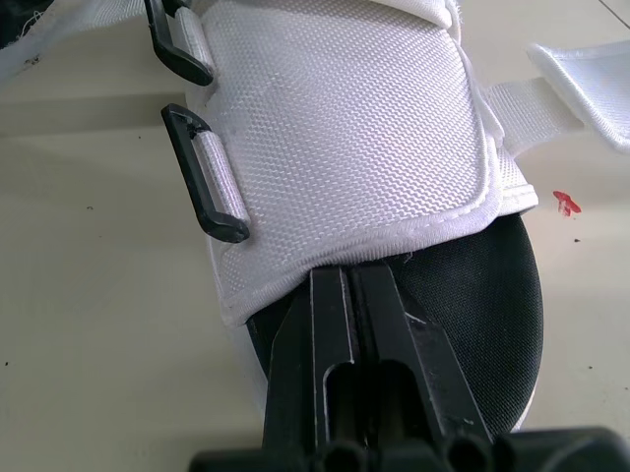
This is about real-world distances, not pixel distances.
[request] From the point at (349, 52), how far is the point at (447, 56)? Reply in plain English.
[reply] Measured in 3D, the distance from the point at (349, 52) to the point at (447, 56) is 3.4 cm.
[request] From the point at (451, 294), how far is the point at (411, 349)? Reply in plain English.
[reply] Measured in 3D, the distance from the point at (451, 294) to the point at (411, 349) is 4.6 cm.
[request] From the point at (371, 321), how far is the point at (304, 115)? Reply in plain English.
[reply] Measured in 3D, the distance from the point at (371, 321) to the point at (304, 115) is 5.9 cm.
[request] please estimate depth for the point at (229, 206)
Reply in plain English.
[reply] Seen from the camera, the point at (229, 206) lies at a depth of 9.2 cm.
[request] How much distance separates the camera from the point at (447, 56)? Reply in plain English.
[reply] The z-distance from the camera to the point at (447, 56) is 12.2 cm.
[request] Of the point at (411, 349) and the point at (451, 294), which has the smaller depth? Reply in plain English.
[reply] Comparing the point at (411, 349) and the point at (451, 294), the smaller distance from the camera belongs to the point at (411, 349).
